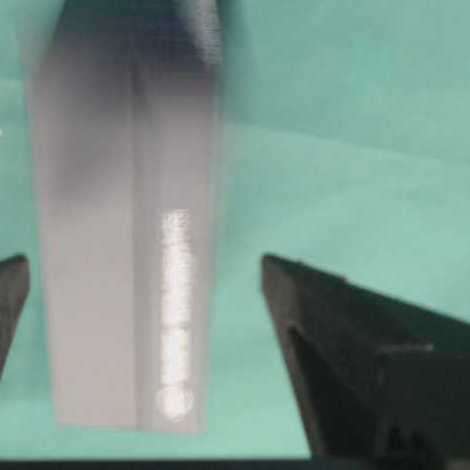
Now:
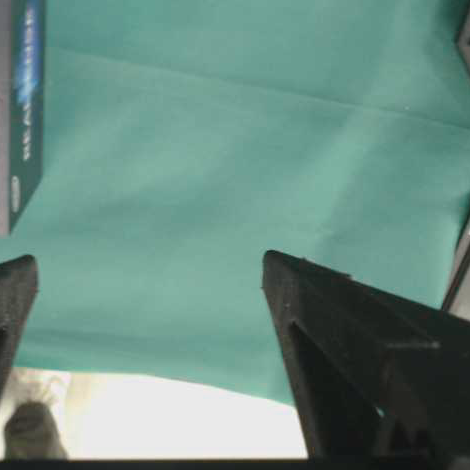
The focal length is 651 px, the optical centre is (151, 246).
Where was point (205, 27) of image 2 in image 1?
[467, 92]
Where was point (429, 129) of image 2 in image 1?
out of view
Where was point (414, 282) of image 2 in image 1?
out of view
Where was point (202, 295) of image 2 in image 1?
hidden
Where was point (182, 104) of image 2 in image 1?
[414, 200]
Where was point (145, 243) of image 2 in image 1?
hidden
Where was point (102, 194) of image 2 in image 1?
hidden
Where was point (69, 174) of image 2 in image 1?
[236, 290]
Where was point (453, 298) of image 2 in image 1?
out of view
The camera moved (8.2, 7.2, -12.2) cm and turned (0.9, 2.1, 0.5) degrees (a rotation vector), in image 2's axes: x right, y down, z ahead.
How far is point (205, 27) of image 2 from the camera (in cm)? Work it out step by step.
Match in image 1: (467, 92)
Lens distortion: small
Corrected for the turn = (467, 92) rotated by (-0.9, -2.1, -0.5) degrees = (436, 103)
Disparity in x = 436 - 205 = 231 px
Pixels from centre = 436 - 151 = 285 px
Depth = (focal length * move right - pixels from centre * move ahead) / disparity = (651 * 8.2 - 285 * (-12.2)) / 231 = (5338.2 - (-3477)) / 231 = 8815.2 / 231 = 38.2 cm
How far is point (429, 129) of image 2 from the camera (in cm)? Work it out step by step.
Match in image 1: out of view, so can't triangulate
Estimated depth: about 40.1 cm
